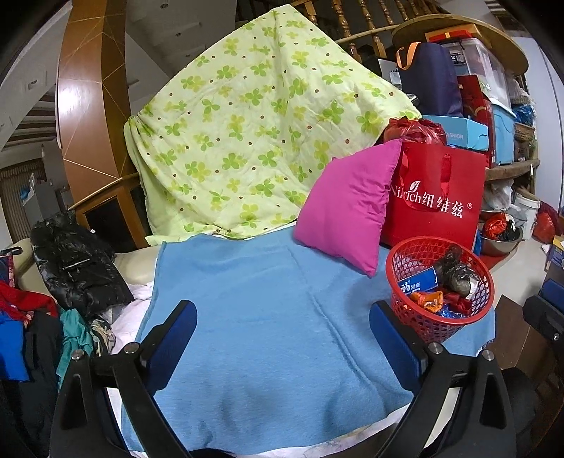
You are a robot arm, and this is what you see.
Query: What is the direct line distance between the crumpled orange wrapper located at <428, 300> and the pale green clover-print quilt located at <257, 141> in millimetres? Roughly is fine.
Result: Roughly 1083 mm.
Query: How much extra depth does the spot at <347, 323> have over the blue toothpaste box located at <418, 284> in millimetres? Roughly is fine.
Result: Around 86 mm deeper.
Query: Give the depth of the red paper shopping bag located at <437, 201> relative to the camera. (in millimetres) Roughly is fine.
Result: Approximately 446 mm.
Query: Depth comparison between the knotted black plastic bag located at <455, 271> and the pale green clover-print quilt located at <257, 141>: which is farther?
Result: The pale green clover-print quilt sits farther back.
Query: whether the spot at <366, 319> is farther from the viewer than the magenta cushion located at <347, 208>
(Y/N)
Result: N
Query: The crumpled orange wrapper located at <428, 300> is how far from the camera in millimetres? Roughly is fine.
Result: It's about 285 mm away.
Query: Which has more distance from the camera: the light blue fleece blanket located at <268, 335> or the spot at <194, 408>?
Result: Farther: the light blue fleece blanket located at <268, 335>
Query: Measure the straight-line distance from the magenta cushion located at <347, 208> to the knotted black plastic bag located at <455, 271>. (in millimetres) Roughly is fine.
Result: roughly 340 mm
